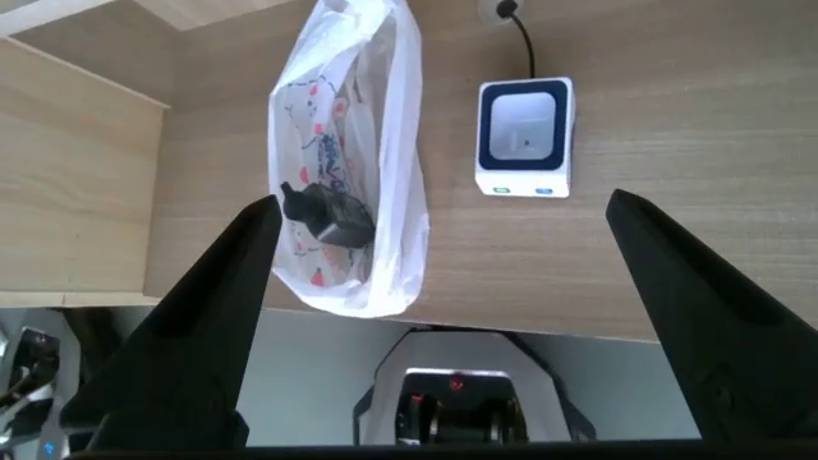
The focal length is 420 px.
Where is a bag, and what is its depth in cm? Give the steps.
Pixel: (345, 97)
Edge pixels: (268, 161), (417, 155)
Size in the image = sqrt((417 - 268)^2 + (161 - 155)^2) = 149 px
Actual size: about 17.4 cm
Depth = focal length * actual size / size in the image = 420 * 17.4 / 149 = 49.0 cm
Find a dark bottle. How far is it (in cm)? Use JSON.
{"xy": [334, 215], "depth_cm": 45.1}
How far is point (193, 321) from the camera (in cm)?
7.9
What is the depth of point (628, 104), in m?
0.443
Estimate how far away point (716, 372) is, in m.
0.079
